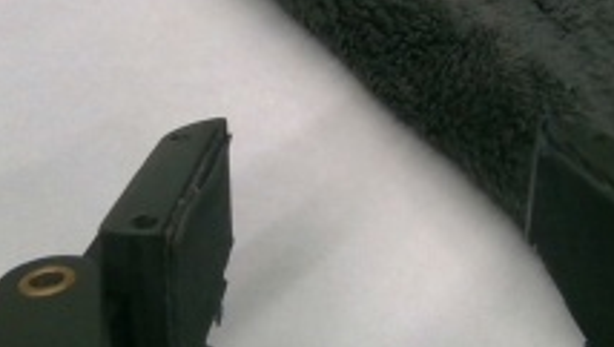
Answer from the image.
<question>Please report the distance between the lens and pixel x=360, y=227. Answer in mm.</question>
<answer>Roughly 153 millimeters.</answer>
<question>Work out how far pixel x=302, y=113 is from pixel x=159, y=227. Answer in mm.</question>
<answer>It's about 96 millimeters.</answer>
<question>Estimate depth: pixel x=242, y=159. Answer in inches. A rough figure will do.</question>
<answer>The camera is 6 inches from pixel x=242, y=159.</answer>
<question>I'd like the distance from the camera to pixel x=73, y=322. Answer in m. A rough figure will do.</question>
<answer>It's about 0.06 meters away.</answer>
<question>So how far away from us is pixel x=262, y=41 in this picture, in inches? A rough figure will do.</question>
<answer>Around 7 inches.</answer>
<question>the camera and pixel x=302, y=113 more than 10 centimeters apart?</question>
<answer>yes</answer>
